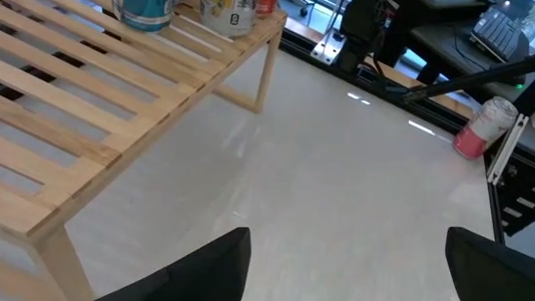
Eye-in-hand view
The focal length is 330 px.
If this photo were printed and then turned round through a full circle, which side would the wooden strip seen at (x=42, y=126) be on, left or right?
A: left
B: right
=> A
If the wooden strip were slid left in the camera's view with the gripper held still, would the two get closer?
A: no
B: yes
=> A
